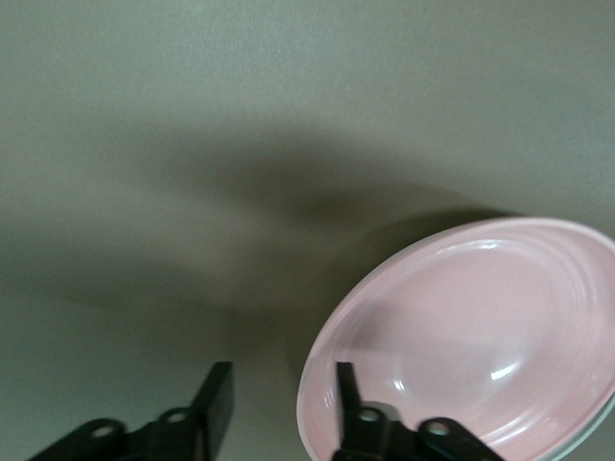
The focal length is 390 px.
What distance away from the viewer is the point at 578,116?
0.201 m

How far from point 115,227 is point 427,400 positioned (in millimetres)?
211

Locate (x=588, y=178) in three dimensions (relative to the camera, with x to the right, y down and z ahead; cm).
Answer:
(15.5, -2.9, 21.3)

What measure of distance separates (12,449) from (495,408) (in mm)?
311

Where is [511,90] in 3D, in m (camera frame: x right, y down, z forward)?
(0.103, -0.071, 0.195)

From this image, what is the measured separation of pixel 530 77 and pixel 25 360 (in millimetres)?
316

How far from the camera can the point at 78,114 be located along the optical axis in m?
0.182

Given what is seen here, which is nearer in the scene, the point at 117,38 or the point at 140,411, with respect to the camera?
the point at 117,38

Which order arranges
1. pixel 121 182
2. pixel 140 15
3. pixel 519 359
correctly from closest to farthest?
pixel 140 15 < pixel 121 182 < pixel 519 359

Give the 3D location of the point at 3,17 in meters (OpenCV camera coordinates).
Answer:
(-0.131, -0.092, 0.168)

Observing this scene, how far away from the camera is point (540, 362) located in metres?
0.244

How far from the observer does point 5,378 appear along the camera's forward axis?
0.225 m

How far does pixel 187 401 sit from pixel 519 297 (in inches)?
8.27

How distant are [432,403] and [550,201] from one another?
141 millimetres

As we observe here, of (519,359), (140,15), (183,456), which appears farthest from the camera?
(519,359)

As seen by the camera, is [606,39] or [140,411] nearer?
[606,39]

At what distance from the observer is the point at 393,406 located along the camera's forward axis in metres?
0.236

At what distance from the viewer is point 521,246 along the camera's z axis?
0.208 metres

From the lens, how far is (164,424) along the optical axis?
11.1 cm

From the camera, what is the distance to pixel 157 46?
0.176 metres

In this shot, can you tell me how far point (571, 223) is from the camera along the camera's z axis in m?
0.198

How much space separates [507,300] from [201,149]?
0.622 ft
